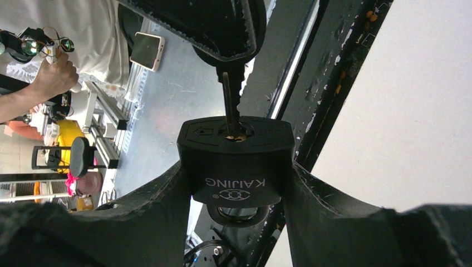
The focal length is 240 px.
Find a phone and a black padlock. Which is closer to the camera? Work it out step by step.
Phone: pixel (146, 54), depth ≈ 57.6 cm
Black padlock: pixel (236, 169), depth ≈ 11.3 cm
Comparison: 11.3 < 57.6
Closer to the camera: black padlock
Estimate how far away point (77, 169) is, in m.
1.885
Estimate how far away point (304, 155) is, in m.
0.280
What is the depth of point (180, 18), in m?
0.069
